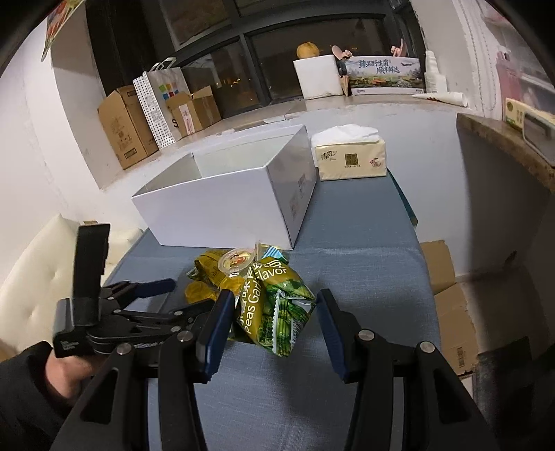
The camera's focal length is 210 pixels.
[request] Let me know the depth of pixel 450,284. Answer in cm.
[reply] About 51.2 cm
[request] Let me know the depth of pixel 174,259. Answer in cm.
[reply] About 34.4 cm
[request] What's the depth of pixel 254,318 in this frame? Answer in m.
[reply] About 0.101 m
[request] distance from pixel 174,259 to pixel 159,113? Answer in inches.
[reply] About 30.9 in
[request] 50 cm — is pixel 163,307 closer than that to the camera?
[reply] Yes
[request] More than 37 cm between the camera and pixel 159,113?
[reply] Yes
